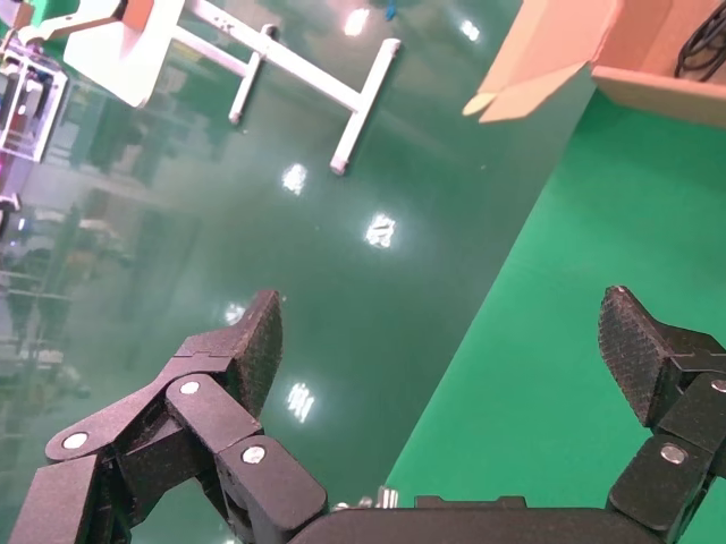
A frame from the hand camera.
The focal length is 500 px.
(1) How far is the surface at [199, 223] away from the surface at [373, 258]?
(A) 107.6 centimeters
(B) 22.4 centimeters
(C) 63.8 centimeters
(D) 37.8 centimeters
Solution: (A)
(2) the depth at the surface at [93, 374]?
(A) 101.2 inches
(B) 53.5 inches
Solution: (A)
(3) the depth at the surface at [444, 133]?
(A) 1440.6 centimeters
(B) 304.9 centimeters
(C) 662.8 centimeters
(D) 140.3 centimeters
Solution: (D)
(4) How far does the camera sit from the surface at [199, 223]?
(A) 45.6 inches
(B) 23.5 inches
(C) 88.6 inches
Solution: (C)
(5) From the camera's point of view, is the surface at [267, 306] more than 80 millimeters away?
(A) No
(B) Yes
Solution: (B)
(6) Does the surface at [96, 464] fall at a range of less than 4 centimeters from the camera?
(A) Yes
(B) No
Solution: (B)
